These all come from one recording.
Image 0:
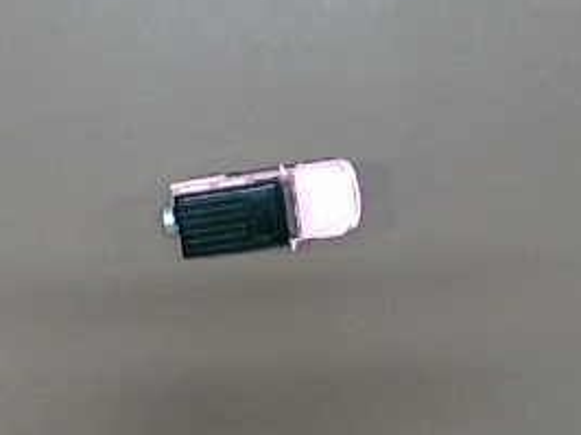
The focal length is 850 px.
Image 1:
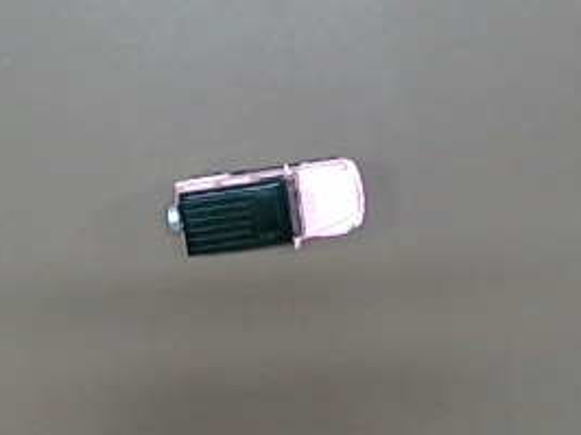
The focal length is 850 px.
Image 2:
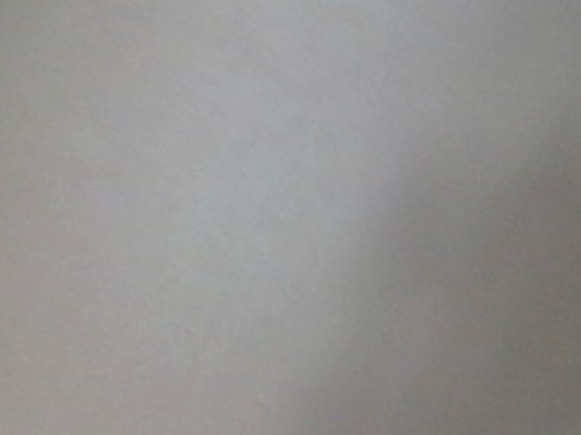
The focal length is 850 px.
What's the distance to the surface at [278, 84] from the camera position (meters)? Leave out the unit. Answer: 0.466
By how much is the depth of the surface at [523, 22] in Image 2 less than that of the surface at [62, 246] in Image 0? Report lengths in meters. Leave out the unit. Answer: 0.140
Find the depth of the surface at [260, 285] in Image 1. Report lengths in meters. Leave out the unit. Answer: 0.605
